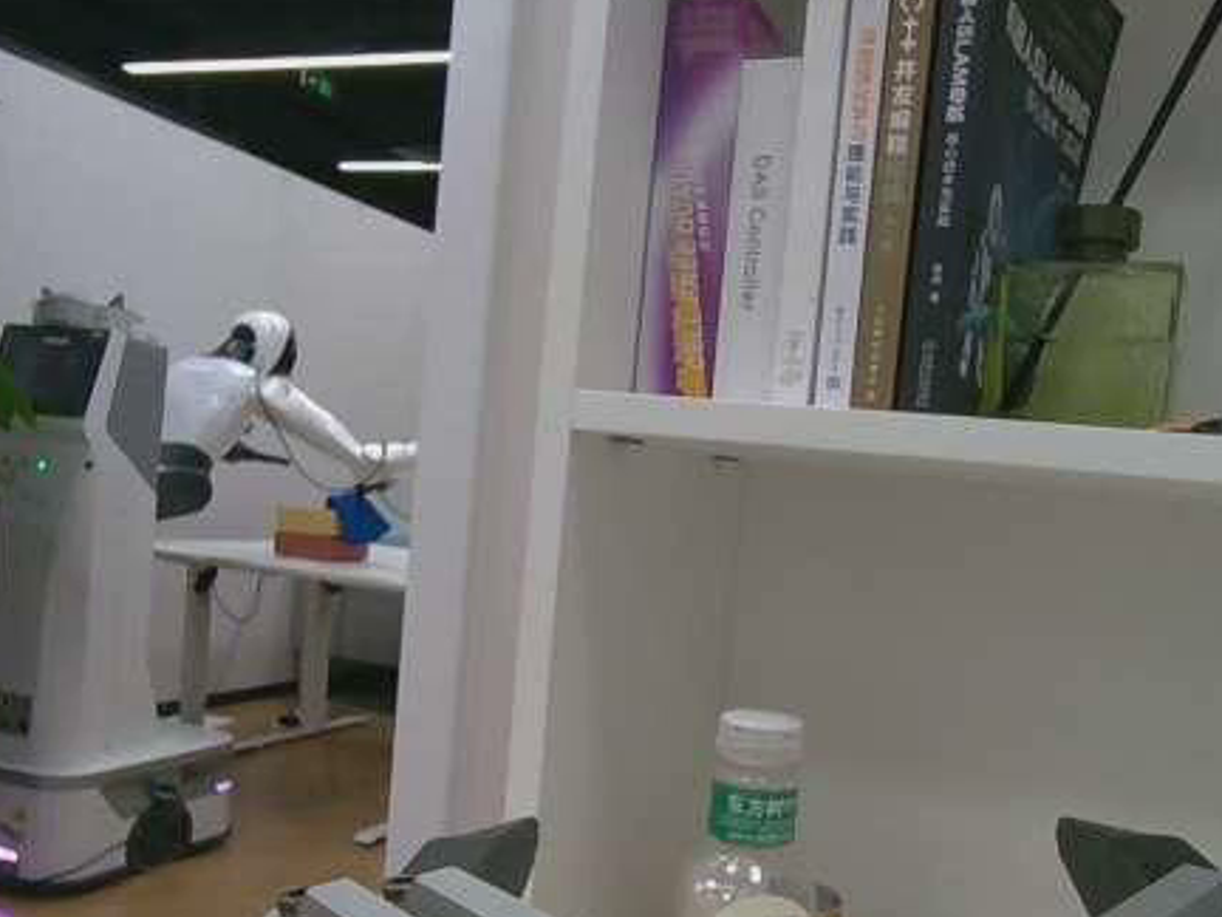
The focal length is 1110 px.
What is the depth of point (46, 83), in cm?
358.6
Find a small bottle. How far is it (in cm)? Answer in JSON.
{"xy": [748, 892], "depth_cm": 49.2}
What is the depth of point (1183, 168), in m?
0.627
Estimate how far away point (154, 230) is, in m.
3.986
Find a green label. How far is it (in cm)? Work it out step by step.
Position in the image: (748, 816)
Edges: (712, 812), (796, 818)
Size in the image = √((796 − 712)² + (818 − 812)²) = 84 px
Real size ≈ 3.8 cm
Depth = focal length × real size / size in the image = 1110 × 3.8 / 84 = 50.2 cm
